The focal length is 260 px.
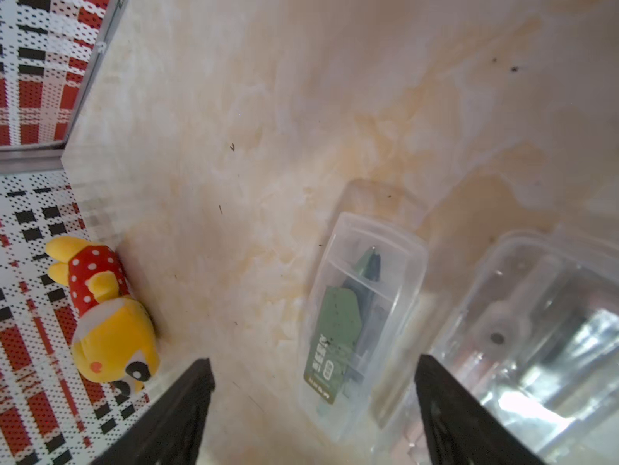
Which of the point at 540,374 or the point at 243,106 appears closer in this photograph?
the point at 540,374

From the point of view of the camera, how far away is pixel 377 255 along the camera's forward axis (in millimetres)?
125

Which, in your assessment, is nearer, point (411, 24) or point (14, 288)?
point (411, 24)

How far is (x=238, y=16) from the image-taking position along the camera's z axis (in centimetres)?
14.3

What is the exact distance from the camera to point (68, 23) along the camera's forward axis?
278 mm

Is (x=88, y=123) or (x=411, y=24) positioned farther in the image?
(x=88, y=123)

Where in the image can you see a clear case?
(359, 318)

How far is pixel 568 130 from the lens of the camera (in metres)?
0.077

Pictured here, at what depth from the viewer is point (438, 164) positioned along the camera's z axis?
0.100 metres

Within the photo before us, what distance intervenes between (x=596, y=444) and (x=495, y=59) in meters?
0.126

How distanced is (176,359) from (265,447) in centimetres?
14.8

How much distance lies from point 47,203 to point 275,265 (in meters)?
0.578

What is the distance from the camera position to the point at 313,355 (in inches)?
5.96

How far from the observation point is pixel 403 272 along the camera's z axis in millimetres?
119

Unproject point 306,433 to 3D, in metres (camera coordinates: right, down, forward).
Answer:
(-0.002, 0.137, 0.192)

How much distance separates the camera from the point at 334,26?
11.2cm

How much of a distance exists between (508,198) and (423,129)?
0.037m

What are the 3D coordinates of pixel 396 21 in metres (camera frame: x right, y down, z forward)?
(0.033, -0.073, 0.097)
